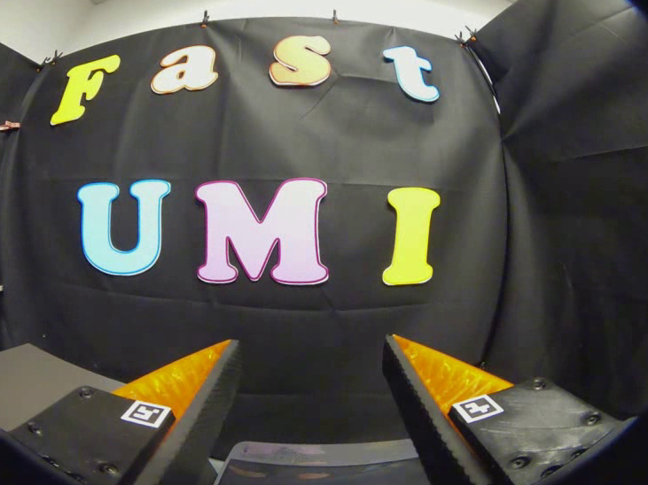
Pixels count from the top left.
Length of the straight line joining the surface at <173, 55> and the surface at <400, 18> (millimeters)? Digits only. 889
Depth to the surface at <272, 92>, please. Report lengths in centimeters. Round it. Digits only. 74
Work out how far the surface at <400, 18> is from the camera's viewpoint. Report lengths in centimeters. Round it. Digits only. 79
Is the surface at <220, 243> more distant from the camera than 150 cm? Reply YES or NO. NO.
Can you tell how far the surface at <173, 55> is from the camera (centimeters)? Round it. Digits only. 68
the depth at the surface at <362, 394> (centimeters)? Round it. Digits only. 77
